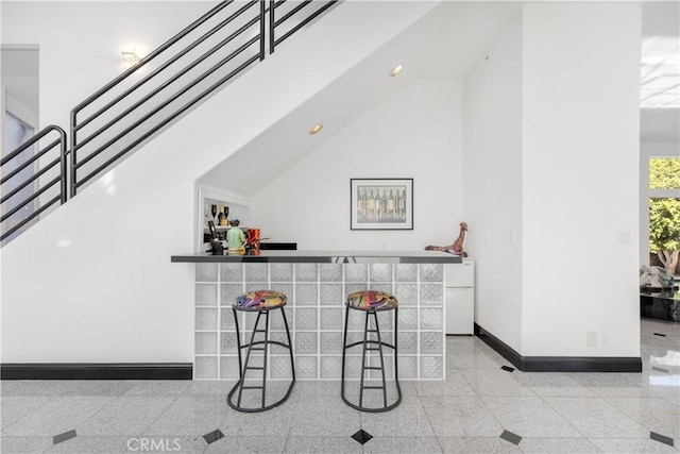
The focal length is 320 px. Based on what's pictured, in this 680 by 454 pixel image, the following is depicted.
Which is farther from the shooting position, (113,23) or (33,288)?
(113,23)

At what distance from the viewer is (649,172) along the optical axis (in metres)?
7.05

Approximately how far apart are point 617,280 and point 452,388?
1791 mm

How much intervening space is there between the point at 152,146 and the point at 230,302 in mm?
1440

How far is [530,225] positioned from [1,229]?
20.7 ft

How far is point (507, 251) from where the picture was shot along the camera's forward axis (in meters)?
3.13

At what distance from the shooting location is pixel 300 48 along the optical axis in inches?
105

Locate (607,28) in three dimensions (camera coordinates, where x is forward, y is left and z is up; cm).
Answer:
(278, -235, 175)

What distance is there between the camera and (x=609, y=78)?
2.78m

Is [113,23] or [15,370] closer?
[15,370]

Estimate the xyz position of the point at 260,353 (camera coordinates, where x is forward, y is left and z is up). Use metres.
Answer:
(2.66, 0.67, -1.06)

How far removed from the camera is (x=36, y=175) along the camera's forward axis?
8.73 ft

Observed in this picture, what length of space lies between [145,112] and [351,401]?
3.76 metres

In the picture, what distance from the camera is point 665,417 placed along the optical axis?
210 centimetres

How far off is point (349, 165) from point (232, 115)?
206cm

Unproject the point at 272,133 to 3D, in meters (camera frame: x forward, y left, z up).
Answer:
(2.82, 0.60, 0.83)

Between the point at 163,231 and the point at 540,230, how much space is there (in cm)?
326

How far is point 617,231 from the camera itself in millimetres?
2785

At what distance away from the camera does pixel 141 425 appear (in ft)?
6.61

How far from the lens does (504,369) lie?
286 cm

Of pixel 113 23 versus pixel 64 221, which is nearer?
pixel 64 221
